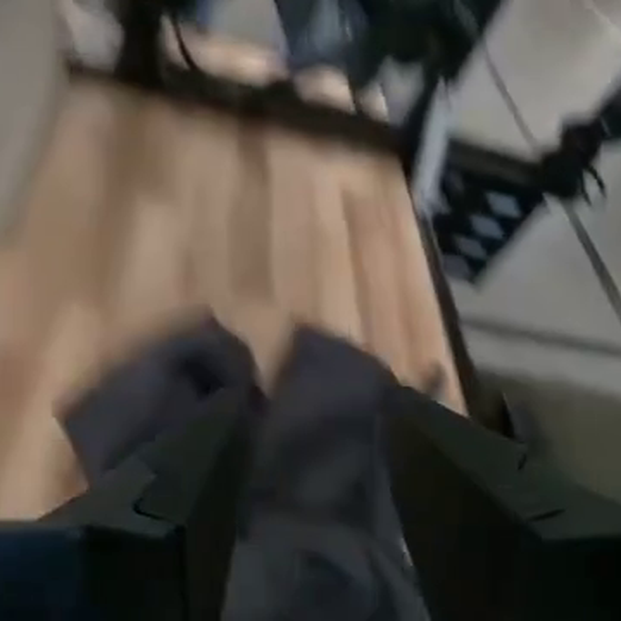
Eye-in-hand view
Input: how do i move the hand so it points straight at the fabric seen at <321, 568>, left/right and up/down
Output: You'd go 2.1 cm to the right and 20.8 cm down.
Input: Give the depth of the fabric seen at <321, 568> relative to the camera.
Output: Roughly 34.2 cm from the viewpoint.
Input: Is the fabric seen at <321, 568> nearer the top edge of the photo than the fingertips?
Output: No.
